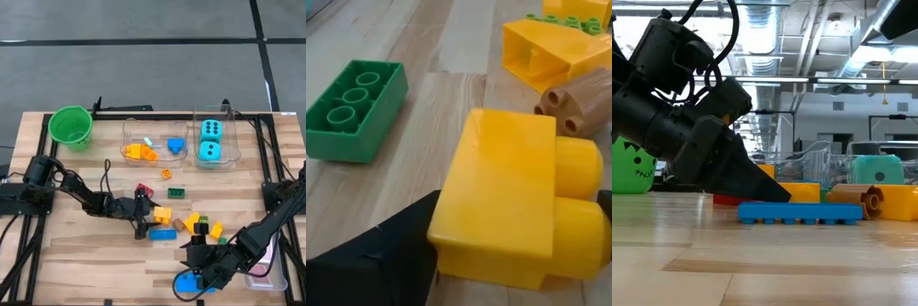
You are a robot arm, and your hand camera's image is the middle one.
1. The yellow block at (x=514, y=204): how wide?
5.5 cm.
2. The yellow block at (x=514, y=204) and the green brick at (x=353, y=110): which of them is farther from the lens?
The green brick.
